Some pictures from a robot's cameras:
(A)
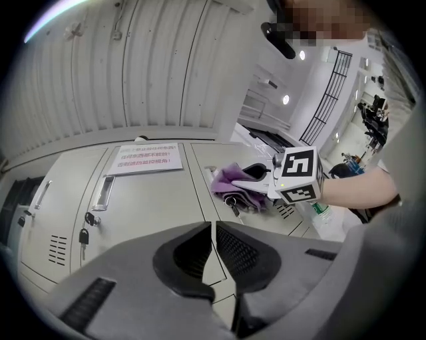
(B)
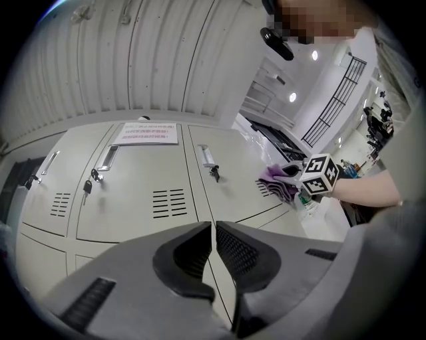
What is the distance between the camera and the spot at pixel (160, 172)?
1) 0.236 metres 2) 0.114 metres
1) 0.236 metres
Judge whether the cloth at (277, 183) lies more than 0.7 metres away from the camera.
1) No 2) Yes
1) No
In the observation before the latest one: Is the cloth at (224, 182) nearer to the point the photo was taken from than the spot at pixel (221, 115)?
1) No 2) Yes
2) Yes
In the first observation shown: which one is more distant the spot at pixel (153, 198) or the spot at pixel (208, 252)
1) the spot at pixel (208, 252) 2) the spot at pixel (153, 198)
2) the spot at pixel (153, 198)
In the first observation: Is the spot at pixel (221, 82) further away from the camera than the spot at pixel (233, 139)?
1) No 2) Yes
1) No
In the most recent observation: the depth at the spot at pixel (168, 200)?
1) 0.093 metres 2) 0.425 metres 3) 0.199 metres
3) 0.199 metres
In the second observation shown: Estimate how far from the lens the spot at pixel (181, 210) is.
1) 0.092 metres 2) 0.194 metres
2) 0.194 metres
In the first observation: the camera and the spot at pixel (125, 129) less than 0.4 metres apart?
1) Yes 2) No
2) No
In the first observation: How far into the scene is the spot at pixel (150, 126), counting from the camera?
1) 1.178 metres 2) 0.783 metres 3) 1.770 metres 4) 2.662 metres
1) 1.178 metres
